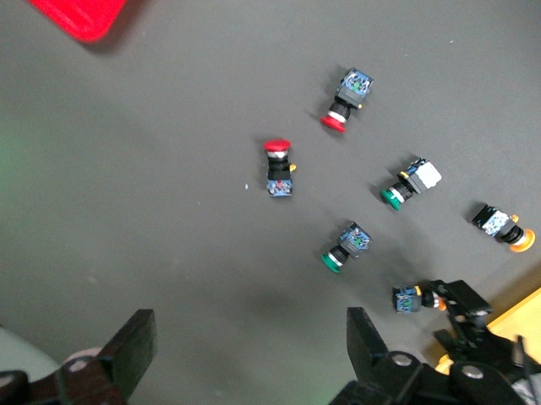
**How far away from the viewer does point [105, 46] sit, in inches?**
17.4

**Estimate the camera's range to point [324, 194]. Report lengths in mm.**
502

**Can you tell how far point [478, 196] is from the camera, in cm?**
49.3

